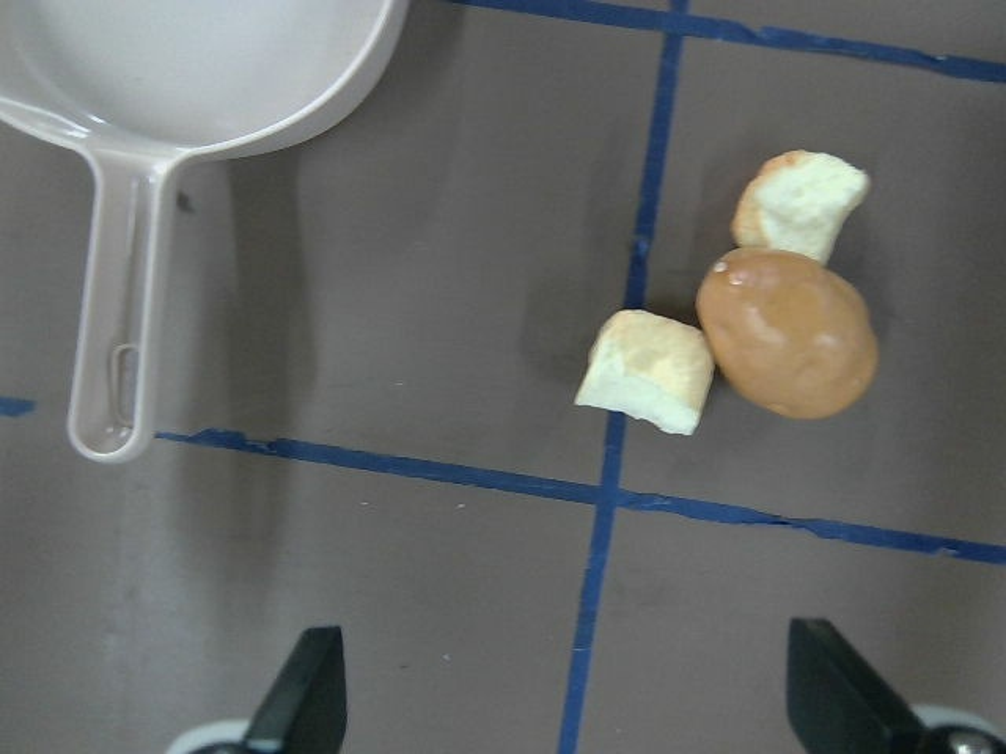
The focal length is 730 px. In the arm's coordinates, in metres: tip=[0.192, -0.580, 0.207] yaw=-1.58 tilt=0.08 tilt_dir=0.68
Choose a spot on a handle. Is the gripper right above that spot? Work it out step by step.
Handle: at (110, 423)
Where the gripper would land: (553, 472)
Error right in the image ≈ -0.198 m
Error up in the image ≈ 0.033 m
Image right, in the arm's axes = (cos(yaw), sin(yaw)) = (cos(-1.58), sin(-1.58)) = (-0.009, -1.000)
Image up, in the arm's axes = (-sin(yaw), cos(yaw)) = (1.000, -0.009)
Move = error right * image right + error up * image up = -0.198 * (-0.009, -1.000) + 0.033 * (1.000, -0.009) = (0.035, 0.198) m
Target = tip + move = (0.192, -0.580) + (0.035, 0.198) = (0.227, -0.382) m
Distance to move = sqrt(0.035^2 + 0.198^2) = 0.201 m
Lined up (within 0.02 m)? 0.201 >= 0.02, so no
